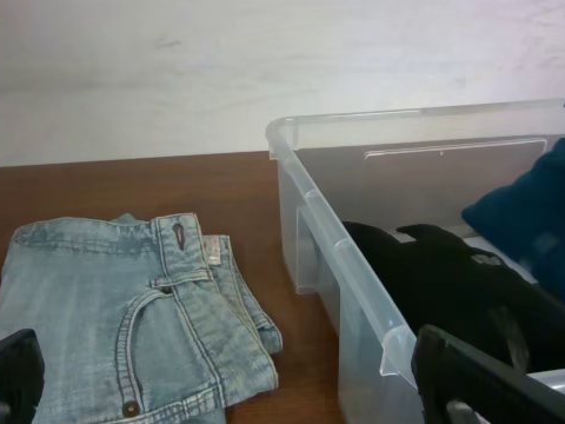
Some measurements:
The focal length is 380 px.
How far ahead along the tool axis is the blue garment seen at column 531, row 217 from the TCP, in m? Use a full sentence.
In the pointing direction, the distance still to close between the jaws and the blue garment seen at column 531, row 217 is 0.246 meters.
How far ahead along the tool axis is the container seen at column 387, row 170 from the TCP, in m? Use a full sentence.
In the pointing direction, the distance still to close between the jaws and the container seen at column 387, row 170 is 0.287 meters.
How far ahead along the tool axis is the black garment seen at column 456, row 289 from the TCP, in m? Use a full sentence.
In the pointing direction, the distance still to close between the jaws and the black garment seen at column 456, row 289 is 0.133 meters.
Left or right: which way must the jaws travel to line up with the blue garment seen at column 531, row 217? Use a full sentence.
Relative to the gripper, the blue garment seen at column 531, row 217 is on the right.
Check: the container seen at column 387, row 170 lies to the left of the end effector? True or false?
False
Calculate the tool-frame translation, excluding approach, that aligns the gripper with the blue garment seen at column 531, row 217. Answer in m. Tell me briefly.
You'd move 0.281 meters right and 0.087 meters down.
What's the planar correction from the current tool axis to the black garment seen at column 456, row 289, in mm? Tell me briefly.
It's 149 millimeters right and 83 millimeters down.
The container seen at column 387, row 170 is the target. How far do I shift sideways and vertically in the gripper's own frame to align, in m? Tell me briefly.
The gripper should go 0.155 meters right and 0.055 meters down.
